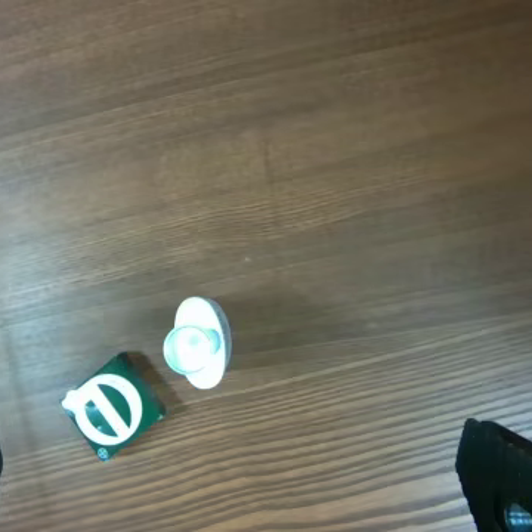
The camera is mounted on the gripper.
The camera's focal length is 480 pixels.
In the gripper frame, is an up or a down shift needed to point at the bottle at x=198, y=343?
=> down
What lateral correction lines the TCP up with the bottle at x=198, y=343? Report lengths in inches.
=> 1.0 inches left
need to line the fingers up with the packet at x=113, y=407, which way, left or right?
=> left
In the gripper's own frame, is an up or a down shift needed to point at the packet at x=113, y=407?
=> down
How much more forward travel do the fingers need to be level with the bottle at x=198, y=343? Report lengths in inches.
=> 6.6 inches
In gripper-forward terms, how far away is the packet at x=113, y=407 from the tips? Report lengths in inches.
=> 9.0 inches
